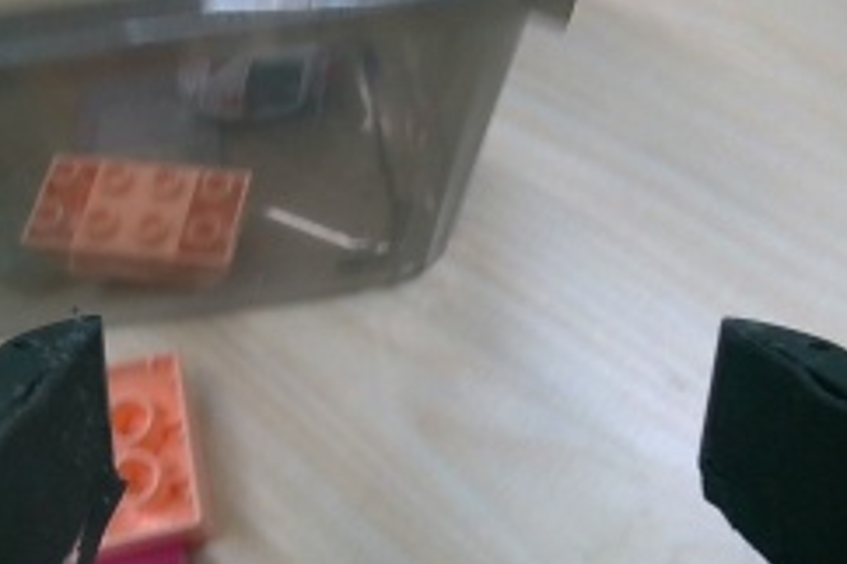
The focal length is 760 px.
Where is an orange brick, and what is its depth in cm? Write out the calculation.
Pixel: (162, 509)
Edge pixels: (130, 363), (155, 540)
Size in pixels = sqrt((155 - 130)**2 + (540 - 363)**2) = 179 px
Physical size ~ 4.8 cm
Distance from the camera = focal length * physical size / size in pixels = 760 * 4.8 / 179 = 20.4 cm
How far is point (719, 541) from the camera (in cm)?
20.0
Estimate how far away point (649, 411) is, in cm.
21.7
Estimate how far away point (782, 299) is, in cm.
23.2
